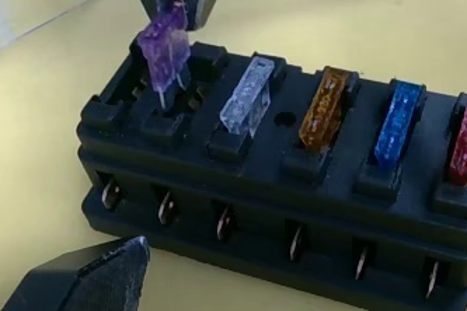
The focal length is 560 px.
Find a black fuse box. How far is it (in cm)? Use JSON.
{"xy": [398, 241], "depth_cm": 11.5}
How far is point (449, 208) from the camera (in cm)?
11.0
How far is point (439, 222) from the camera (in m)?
0.110
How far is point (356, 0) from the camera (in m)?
0.197
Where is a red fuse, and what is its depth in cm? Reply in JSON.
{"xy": [463, 164], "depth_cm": 11.2}
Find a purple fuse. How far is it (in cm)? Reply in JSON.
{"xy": [164, 45], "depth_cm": 12.2}
